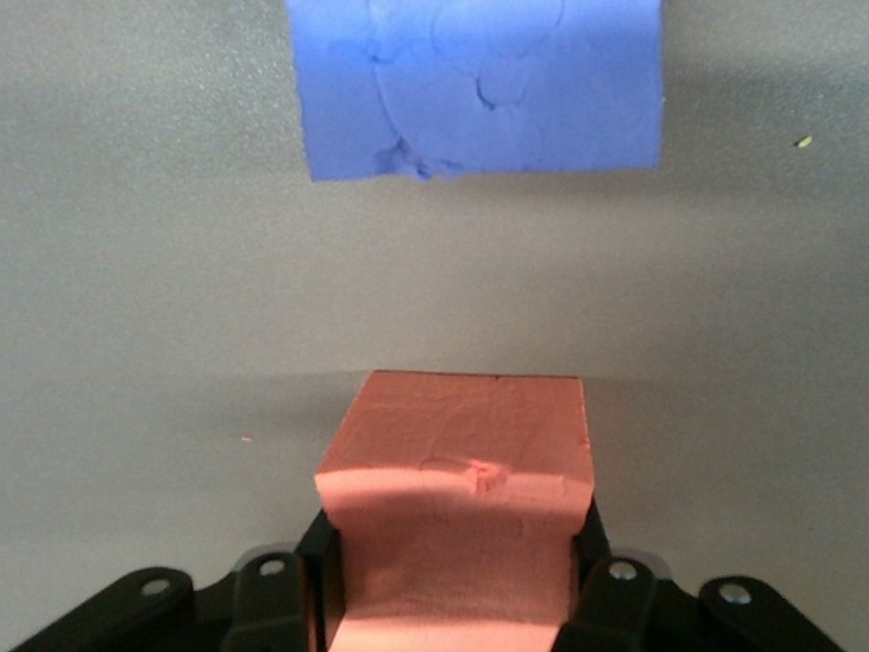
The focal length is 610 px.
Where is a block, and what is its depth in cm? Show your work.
Pixel: (462, 49)
Opposite edges: (294, 52), (660, 52)
Apparent size = 660 - 294 = 366 px
True size ≈ 5.9 cm
Depth = focal length × true size / apparent size = 610 × 5.9 / 366 = 9.8 cm
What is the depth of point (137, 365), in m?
0.18
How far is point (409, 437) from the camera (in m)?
0.15
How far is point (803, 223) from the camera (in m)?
0.17
